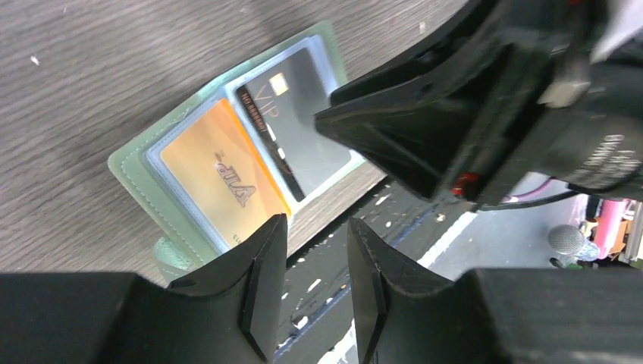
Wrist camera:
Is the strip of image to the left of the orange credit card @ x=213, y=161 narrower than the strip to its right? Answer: yes
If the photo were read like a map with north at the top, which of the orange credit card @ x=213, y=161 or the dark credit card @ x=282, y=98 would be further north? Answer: the dark credit card
